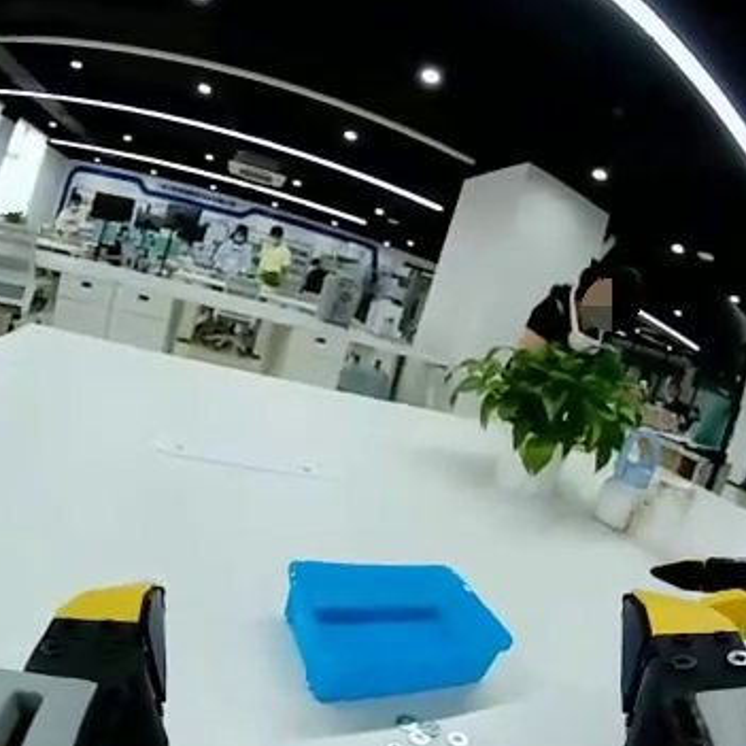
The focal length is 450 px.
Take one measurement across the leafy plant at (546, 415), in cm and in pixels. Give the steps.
Real span ≈ 21.4 cm
Edges: (542, 347), (550, 460)
Span in pixels = √((550 − 542)² + (460 − 347)²) = 113 px
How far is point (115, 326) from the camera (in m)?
2.196
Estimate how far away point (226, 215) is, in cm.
517.1
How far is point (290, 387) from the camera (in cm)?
113.0
